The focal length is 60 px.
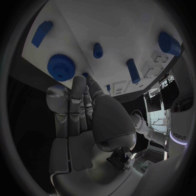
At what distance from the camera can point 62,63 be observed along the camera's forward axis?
3.20 inches

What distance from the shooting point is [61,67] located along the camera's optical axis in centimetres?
8.3

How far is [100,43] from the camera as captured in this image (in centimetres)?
6.4

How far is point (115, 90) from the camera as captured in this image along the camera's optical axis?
0.784 ft

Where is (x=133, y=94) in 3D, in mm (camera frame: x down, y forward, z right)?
(-18, 393, 300)

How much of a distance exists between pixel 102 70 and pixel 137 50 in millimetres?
78

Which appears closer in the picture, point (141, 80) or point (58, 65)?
point (58, 65)

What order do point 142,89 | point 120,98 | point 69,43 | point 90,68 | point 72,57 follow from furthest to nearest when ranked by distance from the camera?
point 120,98
point 142,89
point 90,68
point 72,57
point 69,43

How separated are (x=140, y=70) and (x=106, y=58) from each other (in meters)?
0.135

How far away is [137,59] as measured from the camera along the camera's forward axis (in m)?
0.084

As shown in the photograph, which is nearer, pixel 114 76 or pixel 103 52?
pixel 103 52

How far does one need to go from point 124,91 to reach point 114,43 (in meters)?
0.261

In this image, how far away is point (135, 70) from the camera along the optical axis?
8.0cm

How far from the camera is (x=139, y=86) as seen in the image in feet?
0.732

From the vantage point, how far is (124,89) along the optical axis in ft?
0.859

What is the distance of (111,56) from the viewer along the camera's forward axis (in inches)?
3.29

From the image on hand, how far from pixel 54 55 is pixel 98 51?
0.083 m

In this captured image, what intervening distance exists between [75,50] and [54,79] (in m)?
0.109

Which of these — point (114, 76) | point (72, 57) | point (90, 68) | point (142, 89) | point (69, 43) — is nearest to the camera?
point (69, 43)

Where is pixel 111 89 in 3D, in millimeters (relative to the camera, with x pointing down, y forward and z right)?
(-30, 247, 69)

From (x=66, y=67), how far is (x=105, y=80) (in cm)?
12.5

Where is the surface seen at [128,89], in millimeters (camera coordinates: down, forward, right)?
(-33, 255, 166)

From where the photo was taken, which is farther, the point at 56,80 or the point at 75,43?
the point at 56,80
